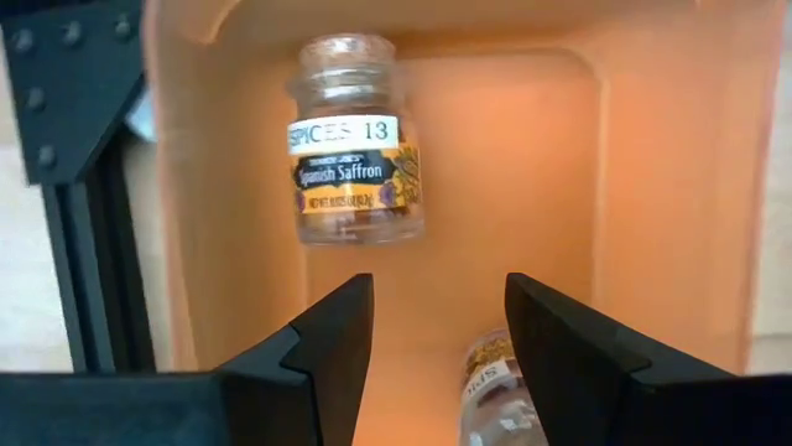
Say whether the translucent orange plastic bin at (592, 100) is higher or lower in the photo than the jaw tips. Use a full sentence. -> In the photo, the translucent orange plastic bin at (592, 100) appears higher than the jaw tips.
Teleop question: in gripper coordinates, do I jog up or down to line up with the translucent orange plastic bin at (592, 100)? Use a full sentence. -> In the gripper's own frame, the vertical direction toward the translucent orange plastic bin at (592, 100) is up.
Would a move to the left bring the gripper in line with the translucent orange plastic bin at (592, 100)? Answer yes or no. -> No
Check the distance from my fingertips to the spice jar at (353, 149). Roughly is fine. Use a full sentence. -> The distance from the fingertips to the spice jar at (353, 149) is 5cm.
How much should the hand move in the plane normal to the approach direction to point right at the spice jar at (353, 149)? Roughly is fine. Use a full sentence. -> In the gripper's frame, pointing the fingers straight at the spice jar at (353, 149) calls for a shift of 2cm to the left and 4cm up.
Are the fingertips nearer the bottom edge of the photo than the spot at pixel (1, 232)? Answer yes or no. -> Yes.
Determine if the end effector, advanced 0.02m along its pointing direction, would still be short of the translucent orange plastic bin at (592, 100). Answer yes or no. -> Yes
